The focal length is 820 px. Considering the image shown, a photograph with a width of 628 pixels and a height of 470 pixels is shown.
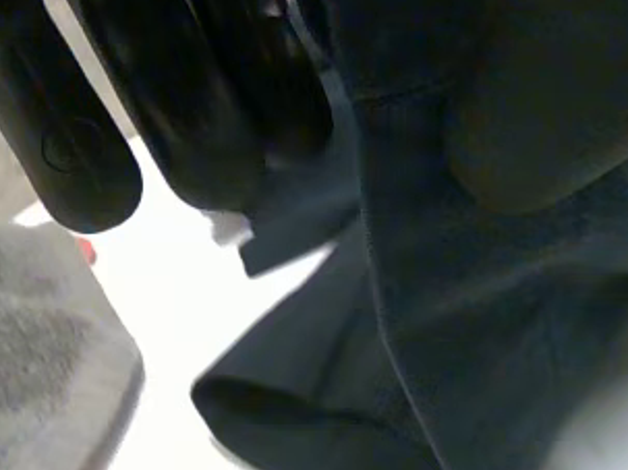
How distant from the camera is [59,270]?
405mm

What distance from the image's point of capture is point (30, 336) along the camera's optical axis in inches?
12.14

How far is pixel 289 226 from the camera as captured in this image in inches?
13.74

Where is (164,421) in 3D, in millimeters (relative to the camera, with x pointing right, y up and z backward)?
(-54, -68, -296)

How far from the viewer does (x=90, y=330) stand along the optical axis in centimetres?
32.0

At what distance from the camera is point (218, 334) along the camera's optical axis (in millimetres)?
326

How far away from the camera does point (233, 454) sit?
0.855ft

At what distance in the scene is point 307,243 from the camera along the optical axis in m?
0.346

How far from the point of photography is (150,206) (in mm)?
480

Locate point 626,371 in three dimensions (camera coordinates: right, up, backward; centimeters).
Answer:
(8.2, -3.6, -21.4)

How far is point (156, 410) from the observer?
30.4 centimetres

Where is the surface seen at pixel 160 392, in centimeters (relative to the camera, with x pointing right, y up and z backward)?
(-5.9, -6.0, -31.2)
